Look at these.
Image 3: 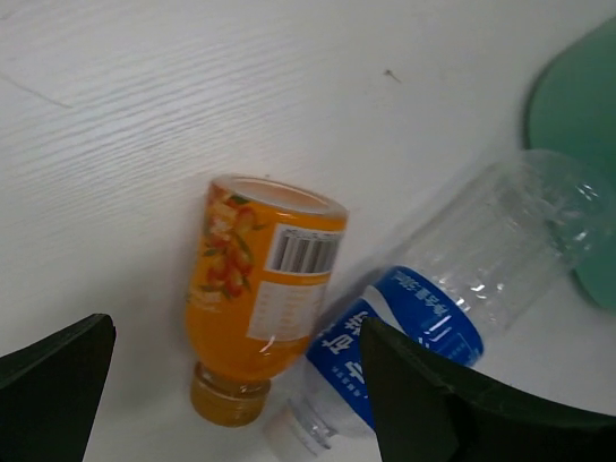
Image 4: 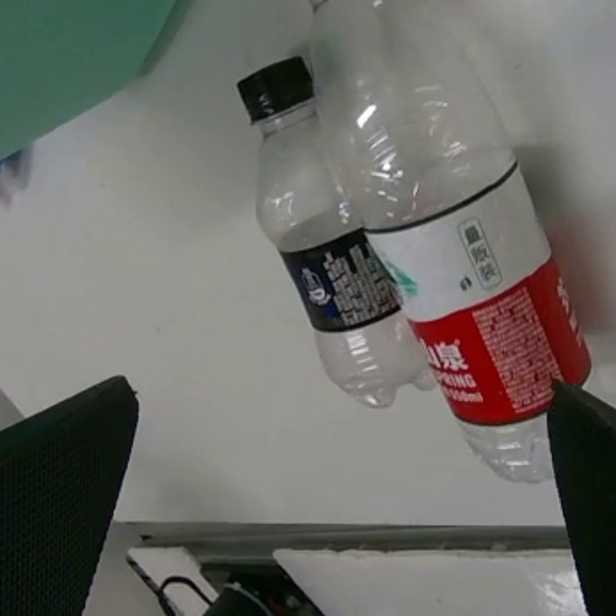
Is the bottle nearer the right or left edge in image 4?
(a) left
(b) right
(b) right
